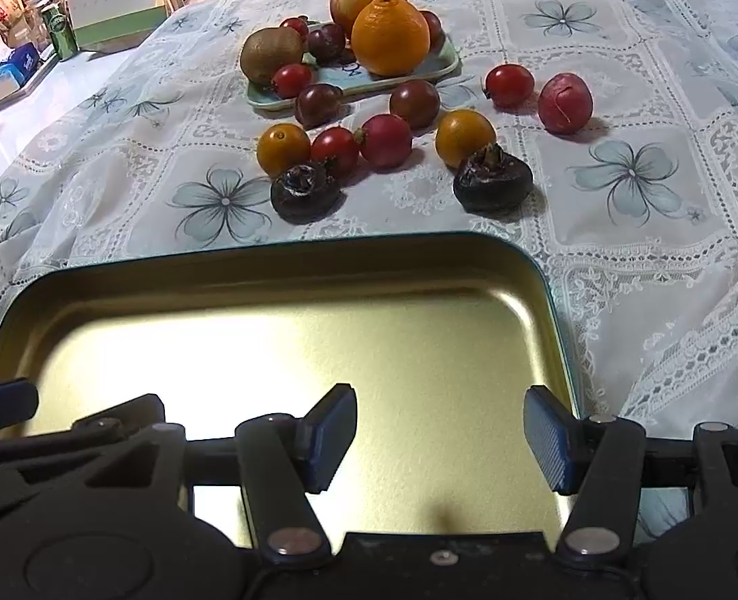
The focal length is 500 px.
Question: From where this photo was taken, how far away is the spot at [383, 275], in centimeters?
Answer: 26.0 centimeters

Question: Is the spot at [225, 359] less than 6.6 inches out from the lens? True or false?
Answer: false

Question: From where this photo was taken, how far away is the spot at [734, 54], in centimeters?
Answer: 39.0 centimeters

